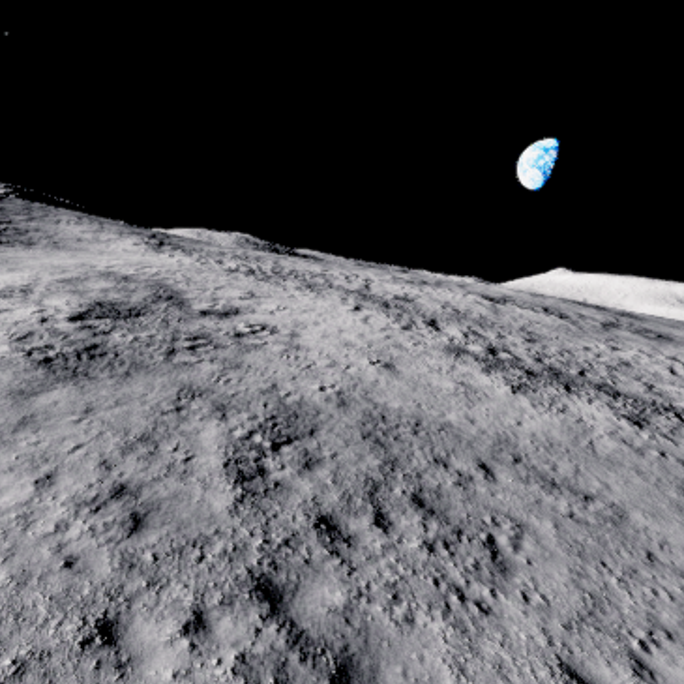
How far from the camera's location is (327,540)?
10.3 metres

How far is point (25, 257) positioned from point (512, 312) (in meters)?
35.8

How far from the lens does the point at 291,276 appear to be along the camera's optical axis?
4921 cm

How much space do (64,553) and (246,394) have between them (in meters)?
7.83

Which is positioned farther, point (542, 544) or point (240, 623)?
point (542, 544)

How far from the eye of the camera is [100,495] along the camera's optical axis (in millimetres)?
10176

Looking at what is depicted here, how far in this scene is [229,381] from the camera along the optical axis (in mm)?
16998

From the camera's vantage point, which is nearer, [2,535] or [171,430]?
[2,535]

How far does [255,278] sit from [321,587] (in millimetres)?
36550

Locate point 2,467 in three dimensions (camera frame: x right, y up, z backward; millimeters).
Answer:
(-5846, -2111, -10391)

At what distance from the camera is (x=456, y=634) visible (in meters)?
8.75

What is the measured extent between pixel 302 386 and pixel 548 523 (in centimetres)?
772

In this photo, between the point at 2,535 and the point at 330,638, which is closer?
the point at 330,638

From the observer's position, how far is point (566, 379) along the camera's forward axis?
81.2ft

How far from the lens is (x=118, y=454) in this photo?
459 inches

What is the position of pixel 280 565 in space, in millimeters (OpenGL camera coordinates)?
(-946, -3217, -9405)

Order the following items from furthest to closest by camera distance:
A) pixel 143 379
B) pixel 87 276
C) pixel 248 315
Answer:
pixel 87 276 > pixel 248 315 > pixel 143 379

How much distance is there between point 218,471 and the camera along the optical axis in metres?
11.8

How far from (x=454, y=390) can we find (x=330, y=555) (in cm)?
1113

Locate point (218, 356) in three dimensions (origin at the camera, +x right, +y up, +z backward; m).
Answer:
(-4.00, -0.40, -19.27)

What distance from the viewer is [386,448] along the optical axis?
14352 millimetres

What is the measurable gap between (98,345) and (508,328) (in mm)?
25441

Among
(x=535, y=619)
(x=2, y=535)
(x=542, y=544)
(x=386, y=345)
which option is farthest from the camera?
(x=386, y=345)
